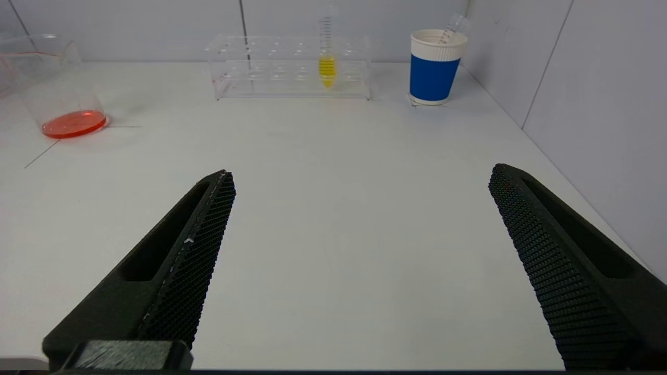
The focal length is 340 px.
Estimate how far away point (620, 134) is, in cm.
29.7
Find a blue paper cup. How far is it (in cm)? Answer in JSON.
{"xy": [436, 56], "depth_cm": 45.3}
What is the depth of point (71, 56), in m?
0.385
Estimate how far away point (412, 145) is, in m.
0.415
